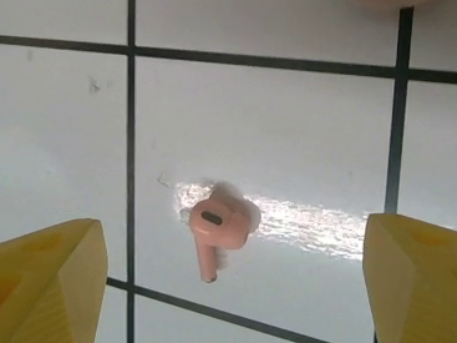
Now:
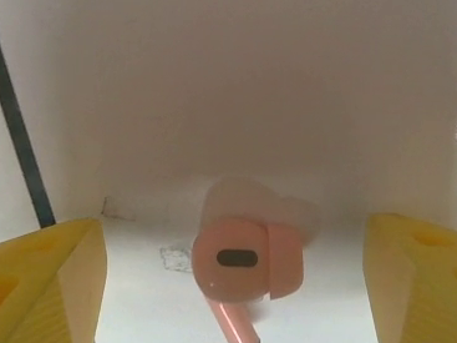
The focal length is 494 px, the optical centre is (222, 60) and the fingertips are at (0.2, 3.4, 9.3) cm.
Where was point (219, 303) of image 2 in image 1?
[200, 243]
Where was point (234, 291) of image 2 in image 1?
[208, 237]
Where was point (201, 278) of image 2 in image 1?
[192, 225]
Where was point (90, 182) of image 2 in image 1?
[156, 161]
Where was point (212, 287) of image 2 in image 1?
[197, 232]
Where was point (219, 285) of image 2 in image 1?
[201, 231]
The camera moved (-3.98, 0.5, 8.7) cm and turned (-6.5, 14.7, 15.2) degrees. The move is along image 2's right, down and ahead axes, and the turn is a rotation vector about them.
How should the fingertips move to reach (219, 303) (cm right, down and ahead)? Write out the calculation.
Match in image 1: (200, 243)
Lens distortion: small
With the camera's turn undone = (200, 243) rotated by (6.5, -14.7, -15.2) degrees = (116, 203)
Parallax in x = 116 − 219 = -103 px
Pixels from centre = 116 − 222 = -106 px
Depth = (focal length × move right − pixels from centre × move ahead) ÷ parallax = (494 × (-3.98) − (-106) × 8.7) ÷ (-103) = (-1966.12 − (-922.2)) ÷ (-103) = -1043.92 ÷ (-103) = 10.1 cm
Right of the camera = (x − centre x) × depth ÷ focal length = (219 − 222) × 10.1 ÷ 494 = -0.1 cm
Down from the camera = (y − centre y) × depth ÷ focal length = (303 − 60) × 10.1 ÷ 494 = 5.0 cm
Offset = (right, down, depth) − fingertips = (-0.1, 5.0, 10.1) − (0.2, 3.4, 9.3) = (-0.3, 1.6, 0.8) cm
Between the fingers? no
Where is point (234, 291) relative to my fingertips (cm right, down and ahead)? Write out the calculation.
Match in image 1: (208, 237)
Lens distortion: small
With the camera's turn undone = (208, 237) rotated by (6.5, -14.7, -15.2) degrees = (122, 195)
Parallax in x = 122 − 234 = -112 px
Pixels from centre = 122 − 222 = -100 px
Depth = (focal length × move right − pixels from centre × move ahead) ÷ parallax = (494 × (-3.98) − (-100) × 8.7) ÷ (-112) = (-1966.12 − (-870)) ÷ (-112) = -1096.12 ÷ (-112) = 9.8 cm
Right of the camera = (x − centre x) × depth ÷ focal length = (234 − 222) × 9.8 ÷ 494 = 0.2 cm
Down from the camera = (y − centre y) × depth ÷ focal length = (291 − 60) × 9.8 ÷ 494 = 4.6 cm
Offset = (right, down, depth) − fingertips = (0.2, 4.6, 9.8) − (0.2, 3.4, 9.3) = (0.0, 1.2, 0.5) cm
Between the fingers? maybe
